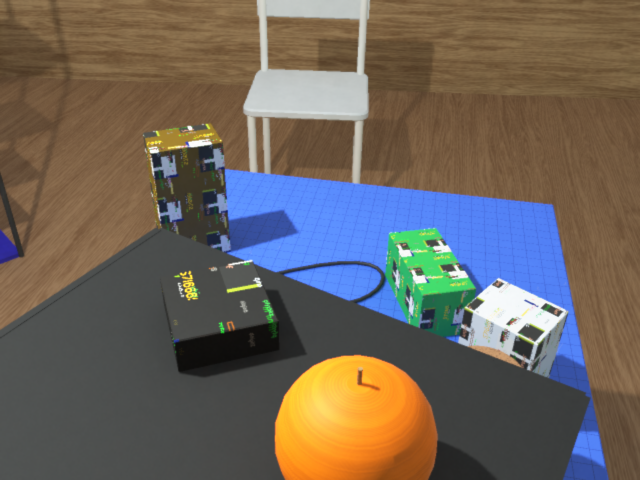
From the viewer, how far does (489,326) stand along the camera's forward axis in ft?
2.092

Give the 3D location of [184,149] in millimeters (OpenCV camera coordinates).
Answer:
(-170, -114, 820)

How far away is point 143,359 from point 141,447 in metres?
0.073

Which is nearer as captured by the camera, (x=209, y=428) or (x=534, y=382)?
(x=209, y=428)

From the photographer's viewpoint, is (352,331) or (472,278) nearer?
(352,331)

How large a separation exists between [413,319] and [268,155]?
2.077m

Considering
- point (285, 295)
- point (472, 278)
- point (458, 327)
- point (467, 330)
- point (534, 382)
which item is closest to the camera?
point (534, 382)

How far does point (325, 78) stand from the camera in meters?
2.525

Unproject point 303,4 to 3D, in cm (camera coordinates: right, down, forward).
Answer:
(-6.2, -88.0, 243.9)

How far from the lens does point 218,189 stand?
0.869 meters

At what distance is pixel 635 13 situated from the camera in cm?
337.8

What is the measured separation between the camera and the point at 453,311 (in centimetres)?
76.9

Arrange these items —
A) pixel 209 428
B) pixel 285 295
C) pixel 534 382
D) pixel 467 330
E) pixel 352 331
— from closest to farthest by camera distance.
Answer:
pixel 209 428 < pixel 534 382 < pixel 352 331 < pixel 285 295 < pixel 467 330

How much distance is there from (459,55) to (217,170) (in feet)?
9.790

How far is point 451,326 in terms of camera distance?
2.568ft

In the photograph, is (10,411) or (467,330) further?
(467,330)

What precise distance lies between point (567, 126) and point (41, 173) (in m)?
2.522

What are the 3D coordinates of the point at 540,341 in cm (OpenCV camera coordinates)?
(20.6, 9.5, 61.0)

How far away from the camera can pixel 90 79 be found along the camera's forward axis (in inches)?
147.44

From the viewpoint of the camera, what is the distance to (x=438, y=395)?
41.7 cm

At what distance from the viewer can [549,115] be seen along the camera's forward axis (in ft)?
11.245

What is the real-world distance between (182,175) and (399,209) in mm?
363

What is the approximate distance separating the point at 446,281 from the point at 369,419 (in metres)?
0.479
